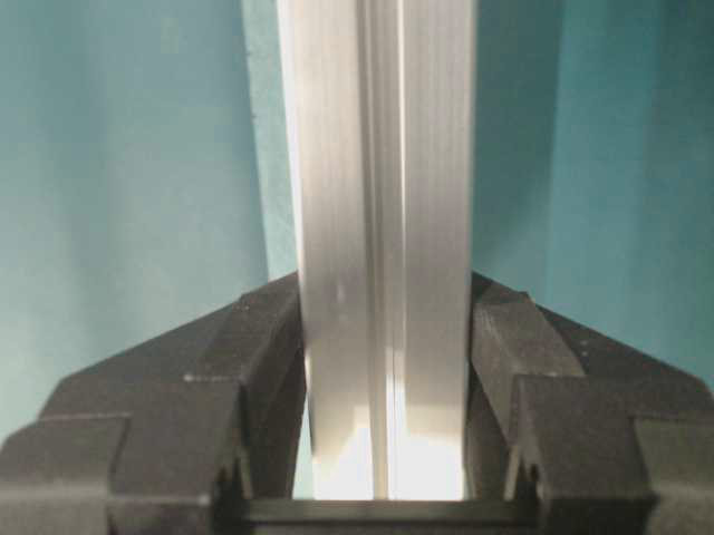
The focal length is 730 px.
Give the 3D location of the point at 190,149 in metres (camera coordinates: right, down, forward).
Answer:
(-0.054, -0.042, 0.240)

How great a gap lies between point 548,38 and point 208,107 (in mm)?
109

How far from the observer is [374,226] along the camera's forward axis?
119mm

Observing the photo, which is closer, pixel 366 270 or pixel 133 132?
pixel 366 270

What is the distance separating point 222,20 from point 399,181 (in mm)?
134

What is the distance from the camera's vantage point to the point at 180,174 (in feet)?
0.80

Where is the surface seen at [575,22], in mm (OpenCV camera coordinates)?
(68, -79, 223)

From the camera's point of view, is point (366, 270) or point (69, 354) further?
point (69, 354)

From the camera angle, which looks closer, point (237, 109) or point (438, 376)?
point (438, 376)

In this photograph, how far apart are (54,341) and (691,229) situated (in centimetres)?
23.2

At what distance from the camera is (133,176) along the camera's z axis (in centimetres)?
24.4

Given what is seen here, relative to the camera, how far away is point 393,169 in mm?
115

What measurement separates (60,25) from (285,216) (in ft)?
0.30

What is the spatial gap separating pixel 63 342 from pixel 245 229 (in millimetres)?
85

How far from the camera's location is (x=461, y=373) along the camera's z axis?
124 millimetres

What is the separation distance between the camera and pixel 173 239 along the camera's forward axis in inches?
9.97

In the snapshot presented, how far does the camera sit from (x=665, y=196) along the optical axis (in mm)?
244

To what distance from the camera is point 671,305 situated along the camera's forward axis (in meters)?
0.26

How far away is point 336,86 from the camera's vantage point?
0.11 m

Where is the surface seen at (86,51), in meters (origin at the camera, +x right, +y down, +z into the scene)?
(-0.084, -0.071, 0.228)

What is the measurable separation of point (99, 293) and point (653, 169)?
197mm
